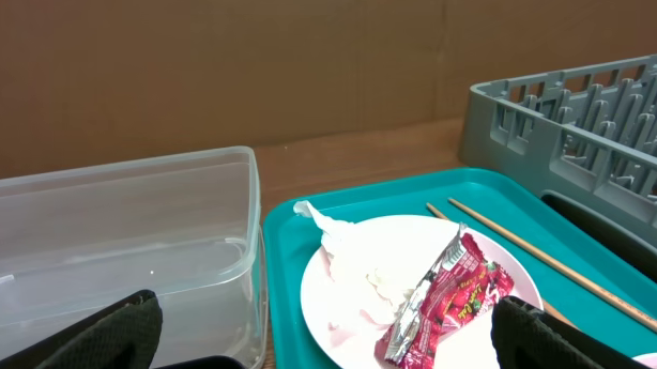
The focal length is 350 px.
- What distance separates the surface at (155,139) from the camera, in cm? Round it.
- It's roughly 58 cm from the lens.
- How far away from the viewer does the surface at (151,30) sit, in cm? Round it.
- I'd say 50 cm.
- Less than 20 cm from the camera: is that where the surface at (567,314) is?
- No
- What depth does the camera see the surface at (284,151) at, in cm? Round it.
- Around 58 cm.
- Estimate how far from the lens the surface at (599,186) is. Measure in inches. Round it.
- Somewhere near 13 in.
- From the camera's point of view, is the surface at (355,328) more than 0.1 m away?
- Yes
